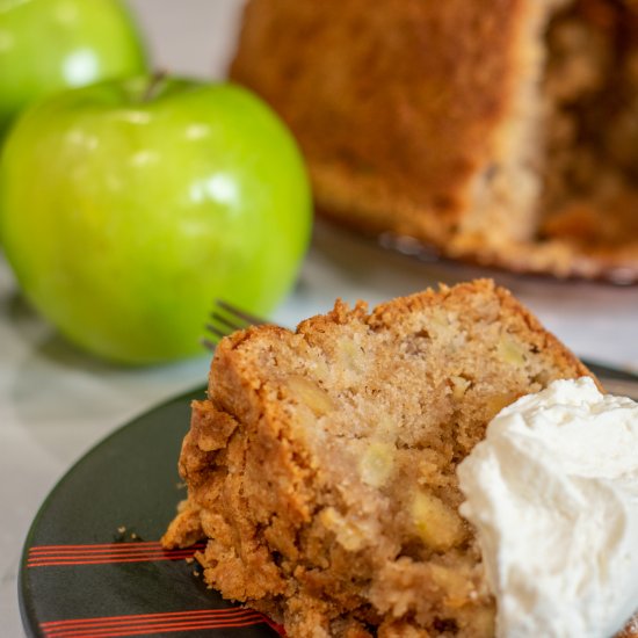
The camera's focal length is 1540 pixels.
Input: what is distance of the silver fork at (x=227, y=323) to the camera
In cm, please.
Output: The depth is 38.4 cm.
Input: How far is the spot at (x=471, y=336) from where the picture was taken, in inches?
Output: Around 13.7 in.
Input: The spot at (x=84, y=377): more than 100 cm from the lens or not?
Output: No.
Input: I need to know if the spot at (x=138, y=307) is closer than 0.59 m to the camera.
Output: Yes.
